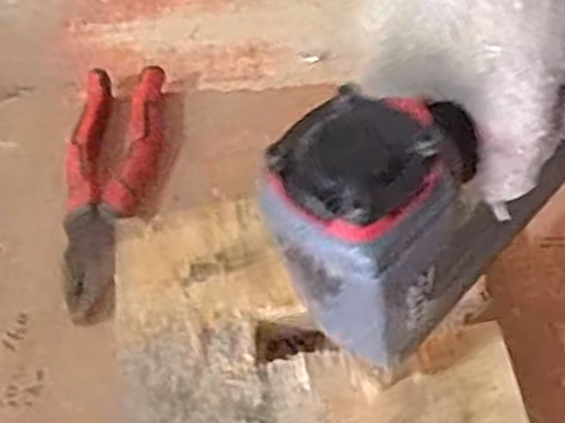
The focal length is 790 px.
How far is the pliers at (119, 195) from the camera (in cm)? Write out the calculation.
Opposite edges: (145, 67), (103, 319)
Physical size parallel to the image plane ≈ 16.2 cm
Size in pixels = √((145 − 103)² + (319 − 67)²) = 255 px
Distance from the camera = focal length × physical size ÷ size in pixels = 790 × 16.2 ÷ 255 = 50.2 cm
